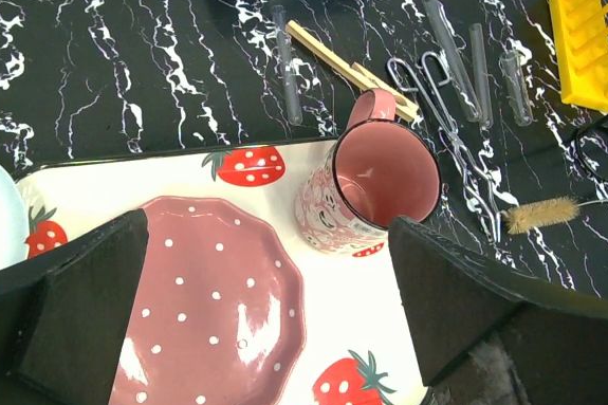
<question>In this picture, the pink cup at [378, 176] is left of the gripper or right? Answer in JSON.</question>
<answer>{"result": "right"}</answer>
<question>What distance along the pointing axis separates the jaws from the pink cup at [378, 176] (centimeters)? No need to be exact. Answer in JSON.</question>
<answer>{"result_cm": 16}</answer>
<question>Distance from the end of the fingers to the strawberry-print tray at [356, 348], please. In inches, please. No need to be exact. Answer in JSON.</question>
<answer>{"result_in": 11}</answer>
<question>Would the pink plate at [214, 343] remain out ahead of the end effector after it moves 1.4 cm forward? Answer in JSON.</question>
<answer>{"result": true}</answer>
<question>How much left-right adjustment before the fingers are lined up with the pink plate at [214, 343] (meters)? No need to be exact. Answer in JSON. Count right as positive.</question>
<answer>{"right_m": -0.05}</answer>
